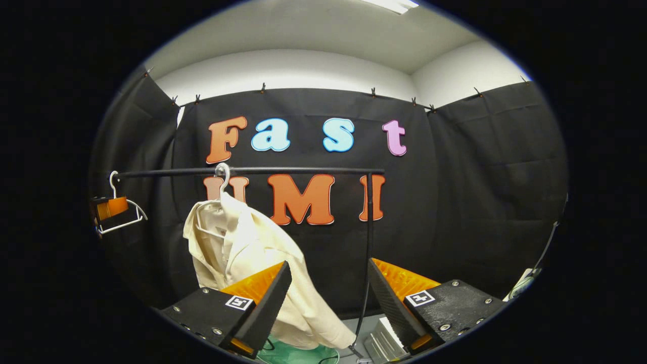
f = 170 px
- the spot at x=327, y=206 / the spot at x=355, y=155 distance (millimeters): 416
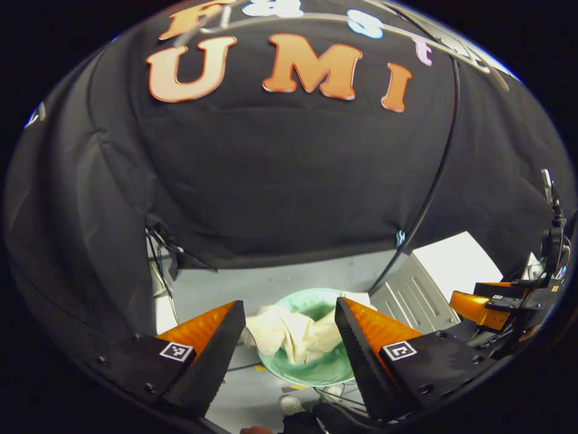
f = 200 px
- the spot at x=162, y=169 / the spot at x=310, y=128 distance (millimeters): 647
